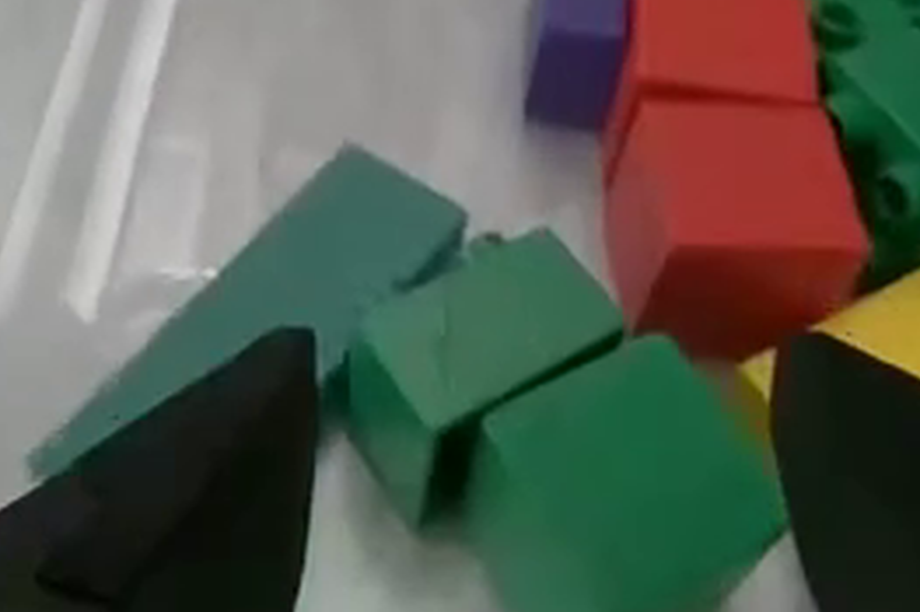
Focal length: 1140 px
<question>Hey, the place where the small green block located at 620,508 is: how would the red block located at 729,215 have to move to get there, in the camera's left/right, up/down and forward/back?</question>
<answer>Left 0.022 metres; down 0.035 metres; back 0.031 metres.</answer>
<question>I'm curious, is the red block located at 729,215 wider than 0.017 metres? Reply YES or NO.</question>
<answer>YES.</answer>
